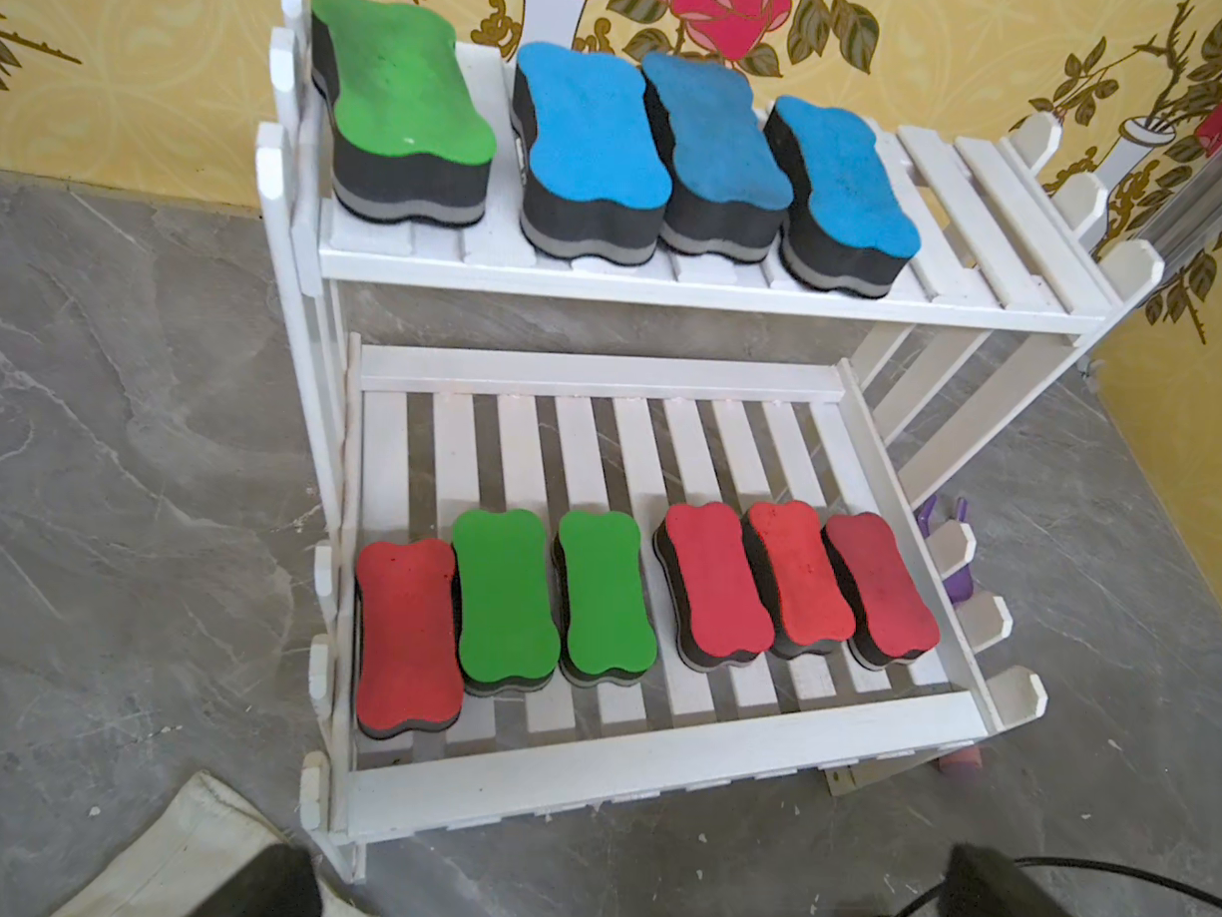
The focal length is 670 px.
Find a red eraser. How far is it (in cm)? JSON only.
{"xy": [405, 576], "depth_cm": 26.2}
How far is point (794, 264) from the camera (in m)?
0.205
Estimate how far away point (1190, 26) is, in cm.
54.8
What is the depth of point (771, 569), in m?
0.308
